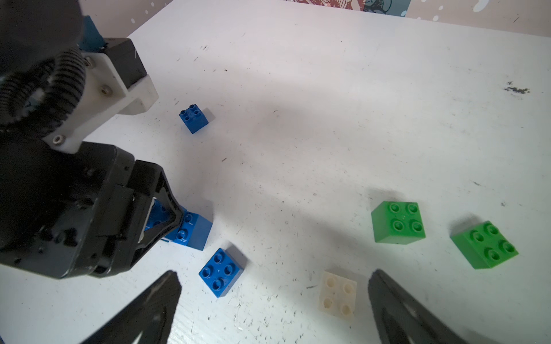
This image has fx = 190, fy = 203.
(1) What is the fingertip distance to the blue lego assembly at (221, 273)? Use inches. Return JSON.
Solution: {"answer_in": 5.0}
